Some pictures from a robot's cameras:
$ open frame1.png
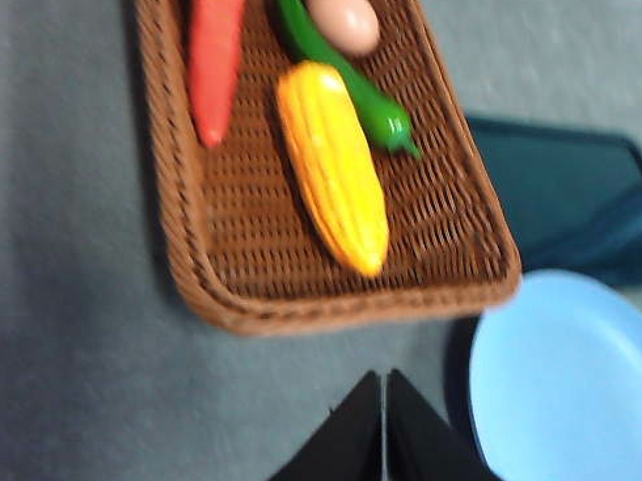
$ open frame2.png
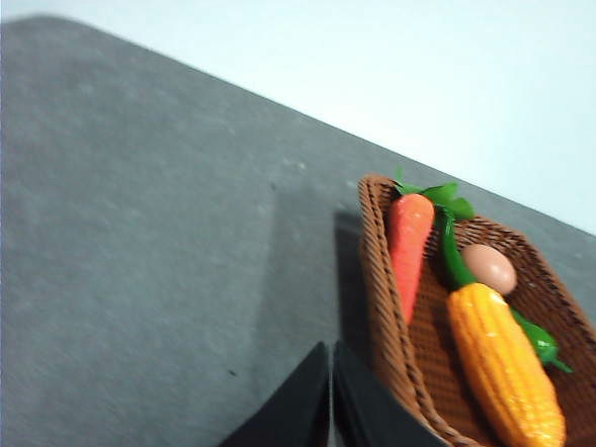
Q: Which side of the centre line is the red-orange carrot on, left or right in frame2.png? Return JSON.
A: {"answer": "right"}
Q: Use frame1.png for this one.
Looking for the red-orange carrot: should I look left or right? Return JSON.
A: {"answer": "left"}
